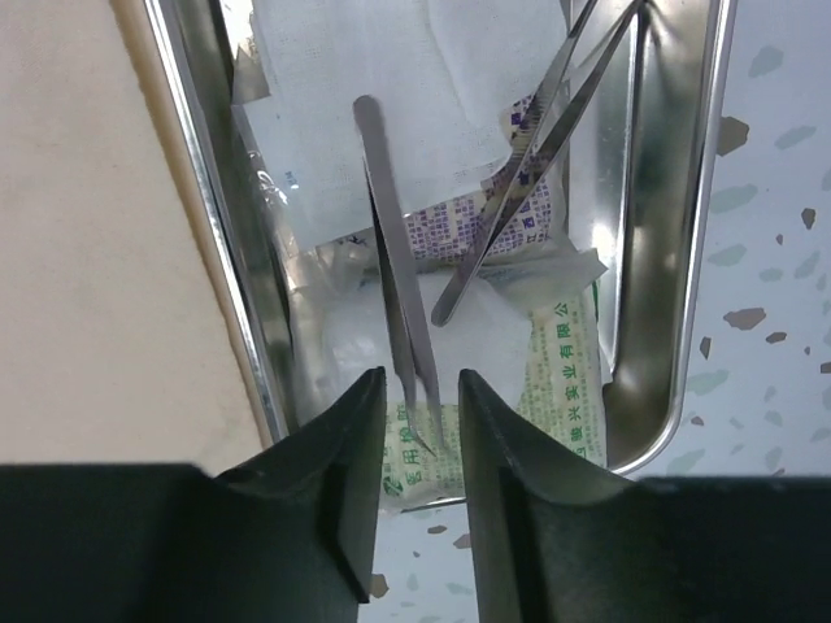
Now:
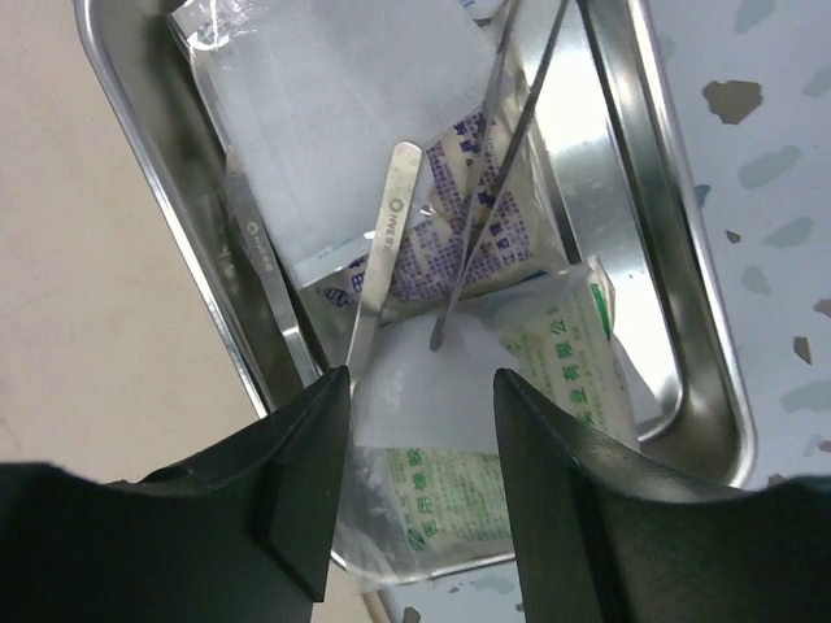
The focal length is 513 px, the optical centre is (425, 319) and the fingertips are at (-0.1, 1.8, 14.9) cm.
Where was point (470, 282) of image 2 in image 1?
[492, 253]
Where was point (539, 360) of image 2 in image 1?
[541, 337]
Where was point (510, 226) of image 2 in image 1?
[538, 207]
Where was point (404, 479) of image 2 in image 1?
[390, 431]
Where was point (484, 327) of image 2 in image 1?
[499, 296]
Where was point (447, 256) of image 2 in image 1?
[476, 224]
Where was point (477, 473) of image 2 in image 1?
[455, 426]
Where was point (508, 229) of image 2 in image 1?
[536, 209]
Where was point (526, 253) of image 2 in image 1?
[546, 235]
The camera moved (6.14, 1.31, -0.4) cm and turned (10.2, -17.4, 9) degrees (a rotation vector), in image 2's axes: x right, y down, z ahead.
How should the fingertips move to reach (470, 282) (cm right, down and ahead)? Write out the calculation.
Match in image 1: (492, 253)
Lens distortion: small
Without the rotation = (492, 253) rotated by (-10.2, 17.4, -9) degrees = (656, 320)
Disparity in x = 656 - 470 = 186 px
Pixels from centre = 656 - 425 = 231 px
Depth = (focal length * move right - pixels from centre * move ahead) / disparity = (513 * 6.14 - 231 * (-0.4)) / 186 = (3149.82 - (-92.4)) / 186 = 3242.22 / 186 = 17.4 cm
Right of the camera = (x - centre x) * depth / focal length = (470 - 425) * 17.4 / 513 = 1.5 cm
Down from the camera = (y - centre y) * depth / focal length = (282 - 319) * 17.4 / 513 = -1.3 cm
Offset = (right, down, depth) - fingertips = (1.5, -1.3, 17.4) - (-0.1, 1.8, 14.9) = (1.6, -3.1, 2.5) cm
Between the fingers? no
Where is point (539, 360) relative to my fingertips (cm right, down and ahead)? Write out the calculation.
Match in image 1: (541, 337)
Lens distortion: small
Without the rotation = (541, 337) rotated by (-10.2, 17.4, -9) degrees = (737, 404)
Disparity in x = 737 - 539 = 198 px
Pixels from centre = 737 - 425 = 312 px
Depth = (focal length * move right - pixels from centre * move ahead) / disparity = (513 * 6.14 - 312 * (-0.4)) / 198 = (3149.82 - (-124.8)) / 198 = 3274.62 / 198 = 16.5 cm
Right of the camera = (x - centre x) * depth / focal length = (539 - 425) * 16.5 / 513 = 3.7 cm
Down from the camera = (y - centre y) * depth / focal length = (360 - 319) * 16.5 / 513 = 1.3 cm
Offset = (right, down, depth) - fingertips = (3.7, 1.3, 16.5) - (-0.1, 1.8, 14.9) = (3.8, -0.5, 1.6) cm
Between the fingers? maybe
